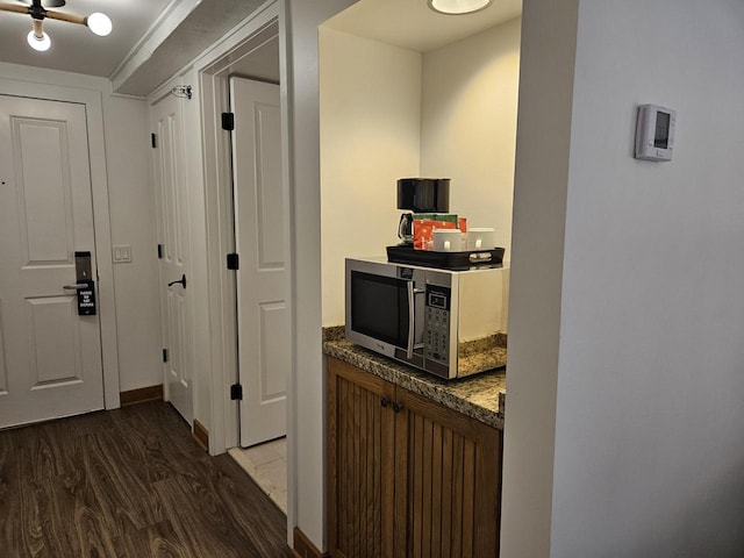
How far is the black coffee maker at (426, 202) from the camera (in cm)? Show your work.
Opposite edges: (410, 177), (410, 241)
Actual size ~ 20.7 cm
Size in the image = 241 - 177 = 64 px
Focal length ~ 490 px
Distance from the camera = focal length * actual size / size in the image = 490 * 20.7 / 64 = 158.5 cm
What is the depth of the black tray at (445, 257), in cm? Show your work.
Opposite edges: (386, 256), (503, 259)
Actual size ~ 33.1 cm
Size in the image = sqrt((503 - 386)**2 + (259 - 256)**2) = 117 px
Distance from the camera = focal length * actual size / size in the image = 490 * 33.1 / 117 = 138.6 cm
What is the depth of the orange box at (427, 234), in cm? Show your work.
Opposite edges: (413, 229), (458, 229)
Actual size ~ 13.5 cm
Size in the image = 458 - 413 = 45 px
Distance from the camera = focal length * actual size / size in the image = 490 * 13.5 / 45 = 147.0 cm
